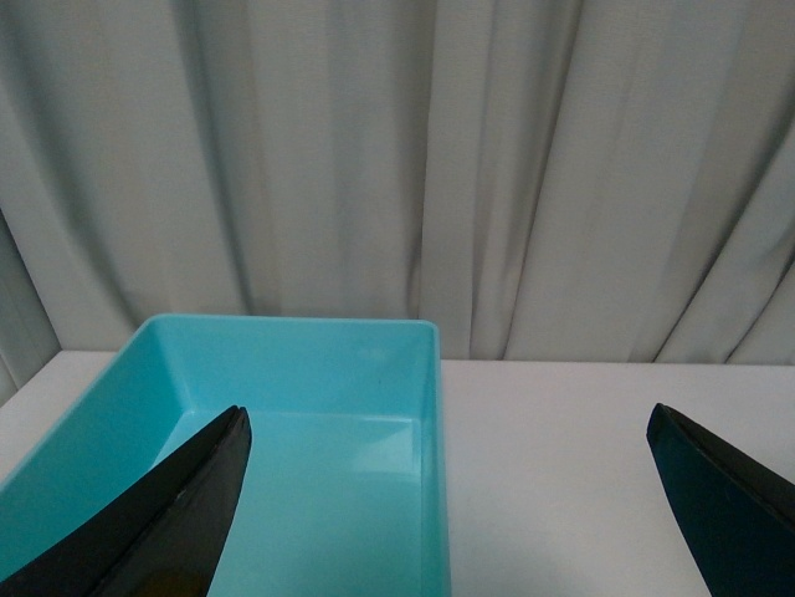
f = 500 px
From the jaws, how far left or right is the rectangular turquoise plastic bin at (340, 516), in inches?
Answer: 2.0 left
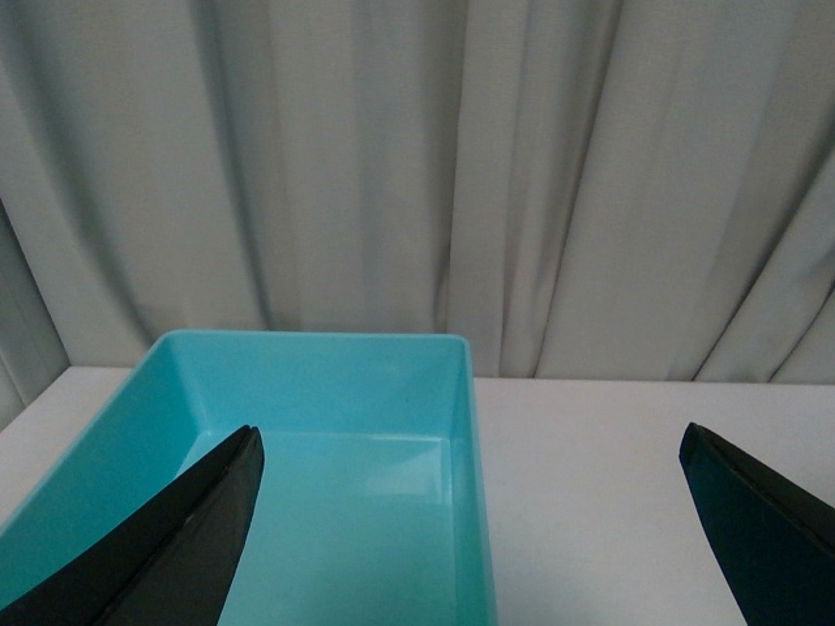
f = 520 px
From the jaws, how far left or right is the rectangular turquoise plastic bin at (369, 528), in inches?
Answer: 1.7 left
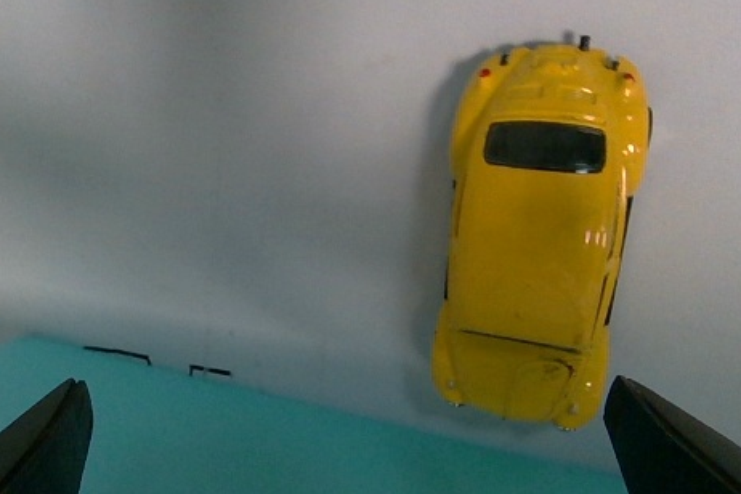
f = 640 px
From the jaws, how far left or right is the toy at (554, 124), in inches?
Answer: 2.1 right
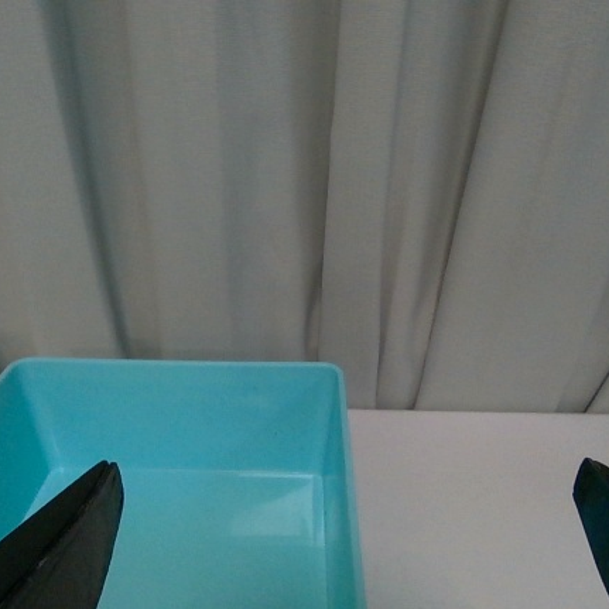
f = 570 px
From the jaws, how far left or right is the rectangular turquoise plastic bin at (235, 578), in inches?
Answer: 1.8 left
